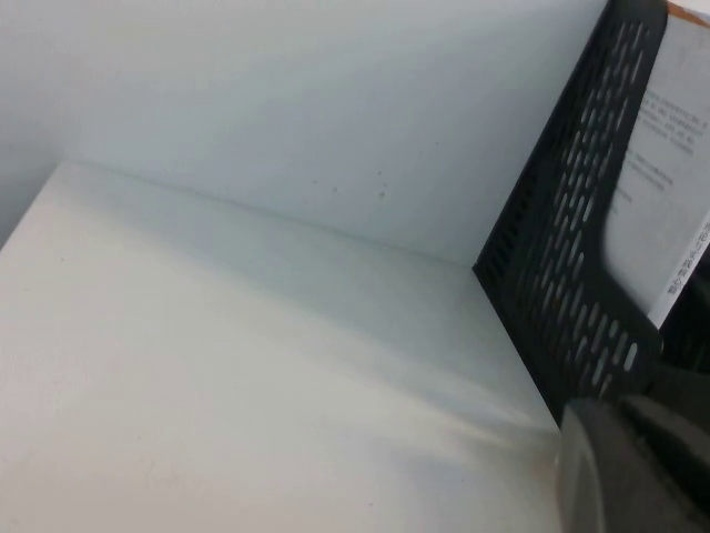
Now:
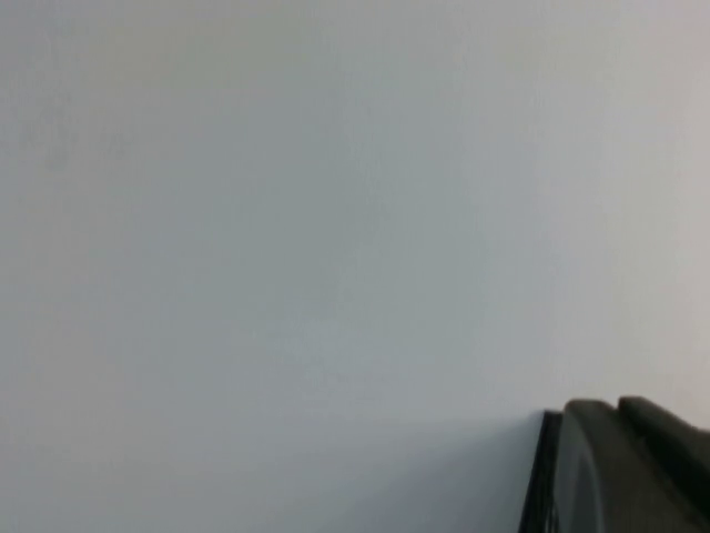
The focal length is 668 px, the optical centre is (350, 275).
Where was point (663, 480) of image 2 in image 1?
on the gripper
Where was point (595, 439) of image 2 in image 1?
on the gripper
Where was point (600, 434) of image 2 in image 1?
on the gripper
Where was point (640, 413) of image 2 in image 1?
on the gripper
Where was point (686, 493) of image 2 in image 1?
on the gripper
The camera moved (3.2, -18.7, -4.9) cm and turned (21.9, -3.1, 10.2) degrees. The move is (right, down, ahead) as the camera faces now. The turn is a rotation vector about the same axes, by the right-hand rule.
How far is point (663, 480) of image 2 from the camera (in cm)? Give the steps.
Same point in image 1: it moves with the camera, so can't triangulate
Depth ≈ 8.5 cm
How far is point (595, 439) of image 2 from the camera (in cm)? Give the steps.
Same point in image 1: it moves with the camera, so can't triangulate
Depth ≈ 9.5 cm
